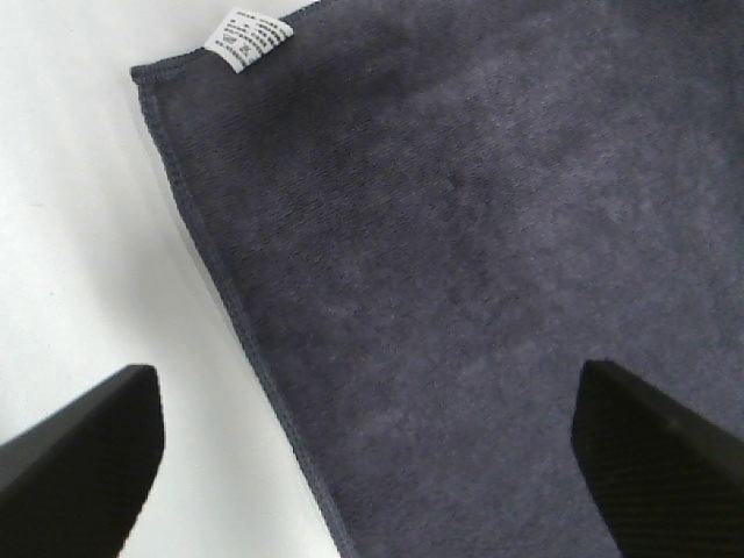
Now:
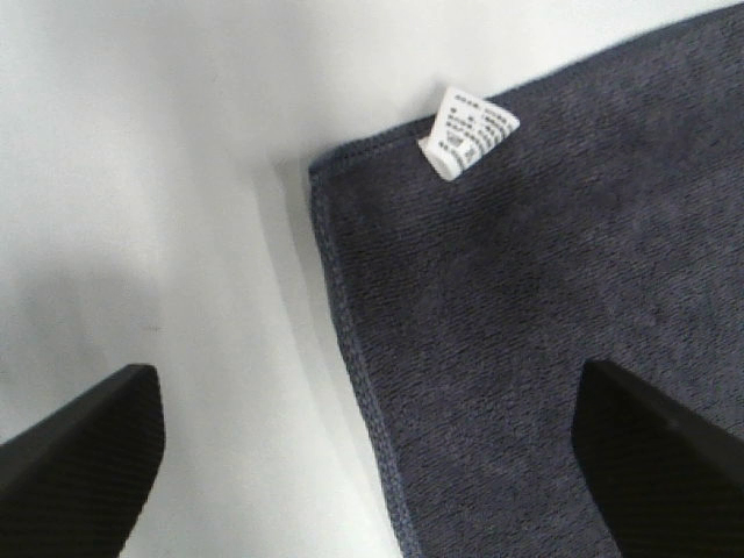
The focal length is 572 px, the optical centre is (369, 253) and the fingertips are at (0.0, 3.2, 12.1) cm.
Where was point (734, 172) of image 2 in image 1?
[503, 60]
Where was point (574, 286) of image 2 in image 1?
[376, 159]
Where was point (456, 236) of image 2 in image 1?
[259, 119]
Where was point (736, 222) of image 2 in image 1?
[513, 101]
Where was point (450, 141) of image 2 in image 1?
[225, 40]
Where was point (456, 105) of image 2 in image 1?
[236, 17]
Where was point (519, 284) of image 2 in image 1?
[328, 160]
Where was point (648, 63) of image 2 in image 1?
out of view
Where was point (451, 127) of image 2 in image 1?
[228, 31]
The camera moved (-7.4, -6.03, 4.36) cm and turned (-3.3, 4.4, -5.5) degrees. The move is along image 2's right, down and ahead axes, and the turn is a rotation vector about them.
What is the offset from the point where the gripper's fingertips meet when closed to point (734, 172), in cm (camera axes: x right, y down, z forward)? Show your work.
Match in image 1: (503, 60)
Lens distortion: small
With the camera's turn undone = (503, 60) rotated by (3.3, -4.4, 5.5) degrees = (479, 38)
Disparity in x = 479 - 734 = -255 px
Pixels from centre = 479 - 369 = 110 px
Depth = (focal length · move right - pixels from centre · move ahead) / disparity = (572 · (-7.4) - 110 · 4.36) / (-255) = (-4232.8 - 479.6) / (-255) = -4712.4 / (-255) = 18.5 cm
Right of the camera ≈ 11.6 cm
Down from the camera ≈ -2.6 cm
Offset = (right, down, depth) - fingertips = (11.6, -2.6, 18.5) - (0.0, 3.2, 12.1) = (11.6, -5.8, 6.4) cm
Would the fingertips close on that exact spot? no
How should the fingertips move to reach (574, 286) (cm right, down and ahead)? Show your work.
Match in image 1: (376, 159)
Lens distortion: small
With the camera's turn undone = (376, 159) rotated by (3.3, -4.4, 5.5) degrees = (343, 124)
Disparity in x = 343 - 574 = -231 px
Pixels from centre = 343 - 369 = -26 px
Depth = (focal length · move right - pixels from centre · move ahead) / disparity = (572 · (-7.4) - (-26) · 4.36) / (-231) = (-4232.8 - (-113.36)) / (-231) = -4119.44 / (-231) = 17.8 cm
Right of the camera = (x - centre x) · depth / focal length = (574 - 369) · 17.8 / 572 = 6.4 cm
Down from the camera = (y - centre y) · depth / focal length = (286 - 253) · 17.8 / 572 = 1.0 cm
Offset = (right, down, depth) - fingertips = (6.4, 1.0, 17.8) - (0.0, 3.2, 12.1) = (6.4, -2.2, 5.7) cm
Would the fingertips close on that exact spot? no
